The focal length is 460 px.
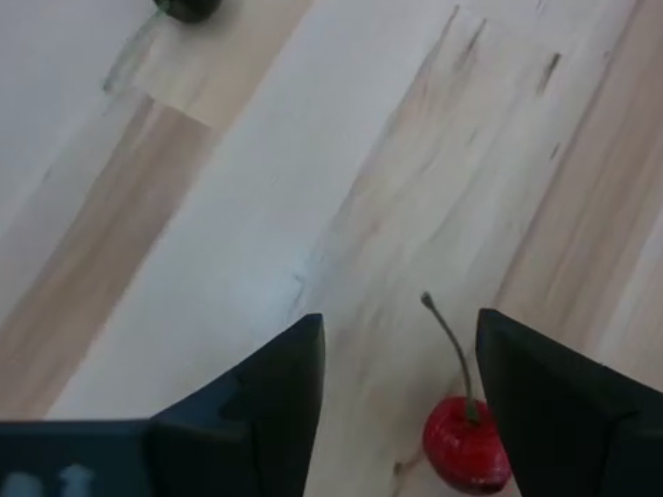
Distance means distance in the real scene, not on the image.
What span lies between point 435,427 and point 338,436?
2.8cm

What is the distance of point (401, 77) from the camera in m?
0.146

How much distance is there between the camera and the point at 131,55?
155 mm

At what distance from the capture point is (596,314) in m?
0.128

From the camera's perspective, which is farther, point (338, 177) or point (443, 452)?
point (338, 177)

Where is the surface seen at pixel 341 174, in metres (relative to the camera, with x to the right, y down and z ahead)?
(0.003, -0.023, 0.142)

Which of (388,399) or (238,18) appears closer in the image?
(388,399)

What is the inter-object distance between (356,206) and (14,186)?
0.356 ft

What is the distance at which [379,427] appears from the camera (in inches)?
5.00

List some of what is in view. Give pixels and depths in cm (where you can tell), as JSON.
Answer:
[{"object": "red cherry", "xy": [467, 443], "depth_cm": 11.2}, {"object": "dark berry", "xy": [188, 6]}]

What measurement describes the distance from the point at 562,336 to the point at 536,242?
29 mm

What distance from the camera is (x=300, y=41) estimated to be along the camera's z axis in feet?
0.497

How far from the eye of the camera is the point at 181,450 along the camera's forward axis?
40mm

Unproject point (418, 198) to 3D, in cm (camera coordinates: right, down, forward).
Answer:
(2.7, -1.5, 13.9)

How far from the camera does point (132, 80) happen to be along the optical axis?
0.153m

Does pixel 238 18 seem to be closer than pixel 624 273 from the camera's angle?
No

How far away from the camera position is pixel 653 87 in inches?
5.52

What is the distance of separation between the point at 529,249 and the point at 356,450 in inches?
3.04
